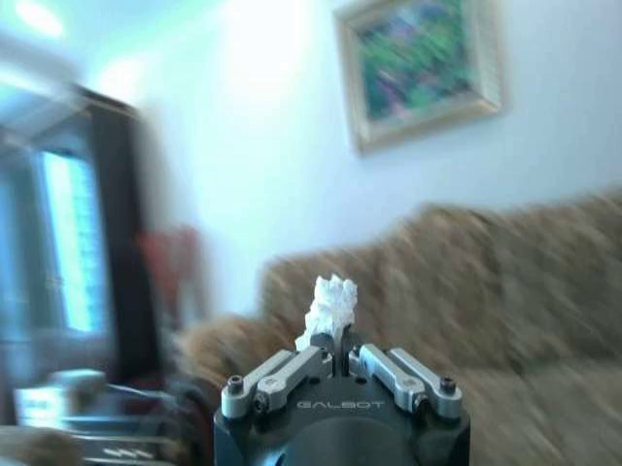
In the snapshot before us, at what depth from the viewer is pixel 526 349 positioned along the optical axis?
1133mm

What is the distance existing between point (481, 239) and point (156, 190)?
2.11m

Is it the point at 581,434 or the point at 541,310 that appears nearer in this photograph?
the point at 581,434

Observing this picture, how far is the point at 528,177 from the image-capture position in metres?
1.42

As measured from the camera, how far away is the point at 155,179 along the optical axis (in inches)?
90.87

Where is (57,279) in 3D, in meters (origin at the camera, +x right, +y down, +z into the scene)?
(-1.732, 0.214, 2.128)

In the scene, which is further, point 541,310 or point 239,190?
point 239,190

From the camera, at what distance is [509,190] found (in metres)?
1.45

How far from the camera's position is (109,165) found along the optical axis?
2.14 meters

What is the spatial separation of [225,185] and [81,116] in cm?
98.2

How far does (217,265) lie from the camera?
2120mm

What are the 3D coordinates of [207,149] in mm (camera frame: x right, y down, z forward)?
(-705, -443, 2108)

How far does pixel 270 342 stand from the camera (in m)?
1.37

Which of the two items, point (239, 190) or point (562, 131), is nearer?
point (562, 131)

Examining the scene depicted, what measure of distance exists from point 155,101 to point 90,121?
419 mm

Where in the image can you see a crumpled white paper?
(328,303)

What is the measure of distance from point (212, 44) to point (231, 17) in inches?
7.34

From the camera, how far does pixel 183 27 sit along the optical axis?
2107 mm
